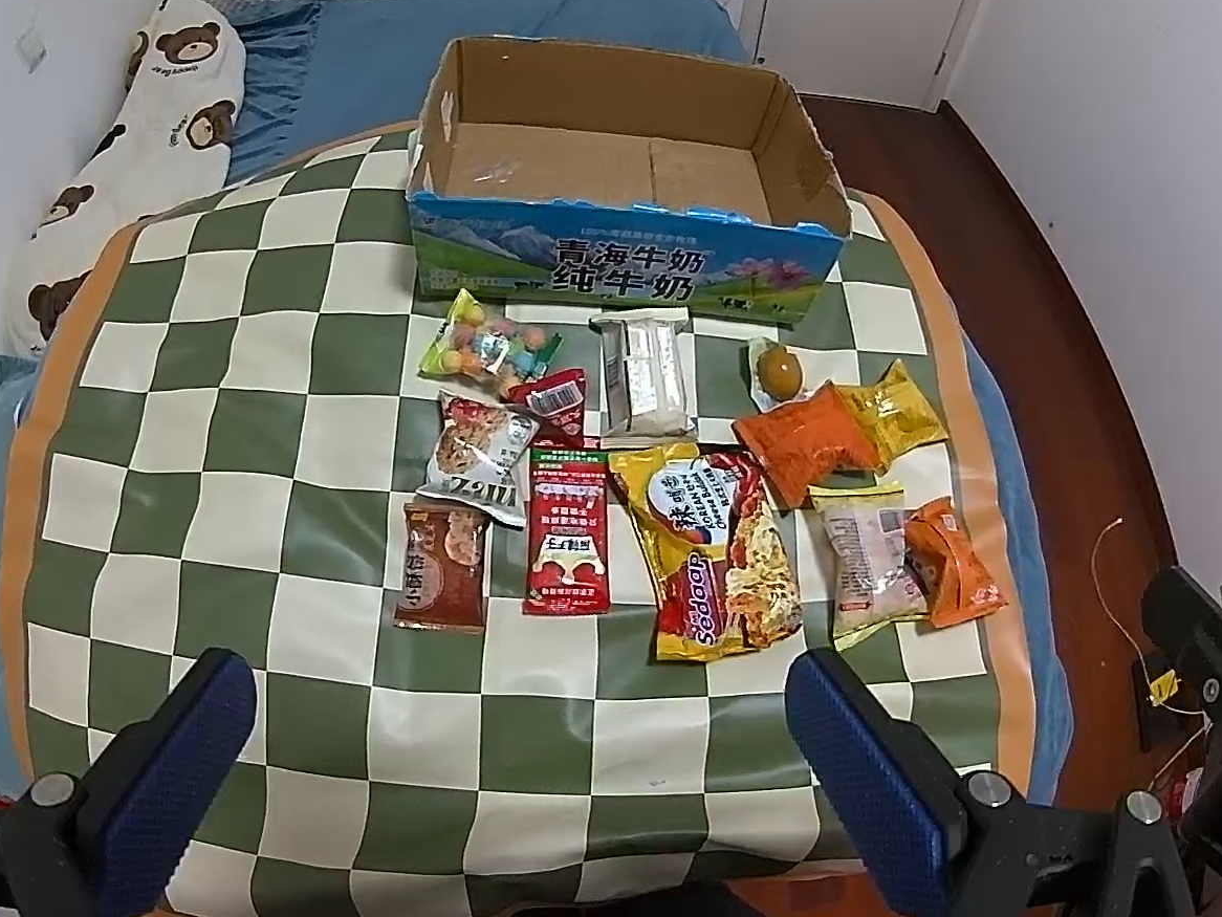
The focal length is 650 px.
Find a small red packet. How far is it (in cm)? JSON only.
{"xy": [569, 477], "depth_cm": 44.4}
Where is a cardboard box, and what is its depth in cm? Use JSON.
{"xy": [593, 174], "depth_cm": 53.5}
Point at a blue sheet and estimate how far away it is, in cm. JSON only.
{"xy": [331, 70], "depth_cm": 123.3}
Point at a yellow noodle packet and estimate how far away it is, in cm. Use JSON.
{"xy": [895, 416], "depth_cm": 45.2}
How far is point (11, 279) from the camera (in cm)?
86.2
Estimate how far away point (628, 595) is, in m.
0.420
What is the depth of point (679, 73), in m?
0.490
